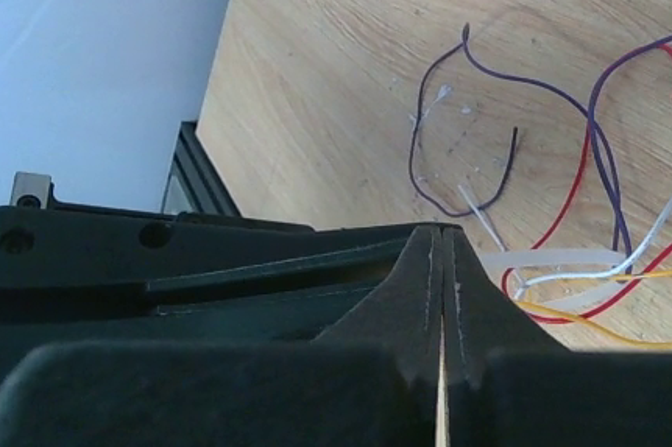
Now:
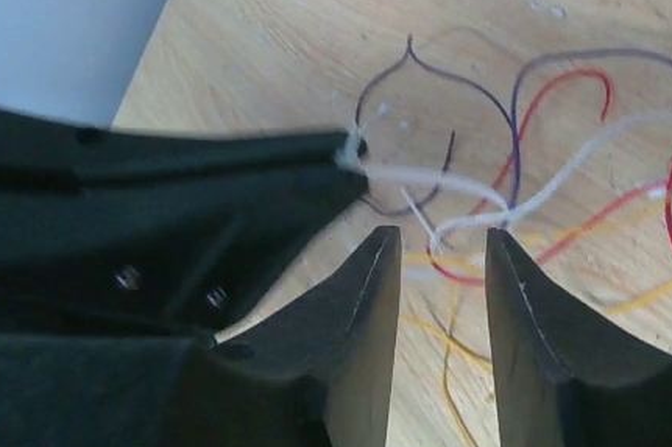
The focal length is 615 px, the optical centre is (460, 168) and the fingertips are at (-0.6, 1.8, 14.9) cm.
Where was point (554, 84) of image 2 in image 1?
[626, 59]
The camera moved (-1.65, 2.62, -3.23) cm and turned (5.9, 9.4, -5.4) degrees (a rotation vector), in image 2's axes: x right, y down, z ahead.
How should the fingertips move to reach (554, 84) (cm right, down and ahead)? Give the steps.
Same point in image 1: (626, 59)
Lens distortion: small
With the camera's turn undone = (626, 59) rotated by (-5.9, -9.4, 5.4) degrees = (526, 136)
Parallax in y = 136 − 84 = 52 px
Pixels from centre = 136 − 168 = -32 px
Depth = (focal length × move down − pixels from centre × move ahead) ÷ parallax = (615 × 2.62 − (-32) × (-3.23)) ÷ 52 = (1611.3 − 103.36) ÷ 52 = 1507.94 ÷ 52 = 29.0 cm
Right of the camera = (x − centre x) × depth ÷ focal length = (554 − 460) × 29.0 ÷ 615 = 4.4 cm
Down from the camera = (y − centre y) × depth ÷ focal length = (84 − 168) × 29.0 ÷ 615 = -4.0 cm
Offset = (right, down, depth) − fingertips = (4.4, -4.0, 29.0) − (-0.6, 1.8, 14.9) = (5.0, -5.8, 14.1) cm
Would the fingertips close on that exact spot? no
